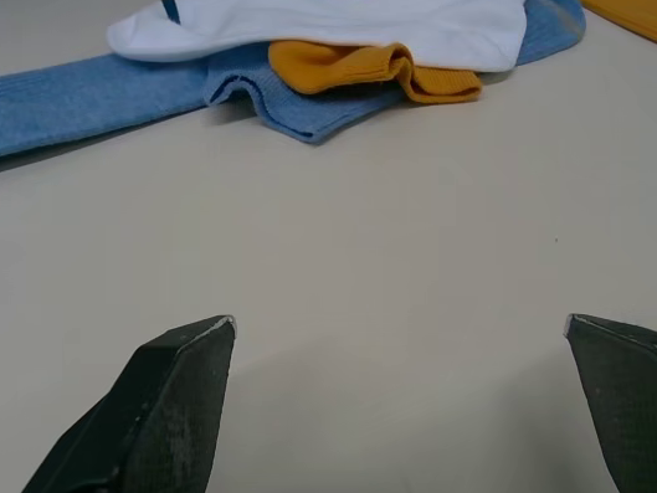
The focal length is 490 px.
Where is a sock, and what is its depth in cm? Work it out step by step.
Location: (451, 26)
Opposite edges: (108, 29), (524, 29)
Span in the image = 524 − 108 = 416 px
Physical span ≈ 21.8 cm
Distance = focal length × physical span ÷ span in the image = 490 × 21.8 ÷ 416 = 25.7 cm
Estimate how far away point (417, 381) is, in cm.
12.4
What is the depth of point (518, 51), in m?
0.248
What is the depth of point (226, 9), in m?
0.267
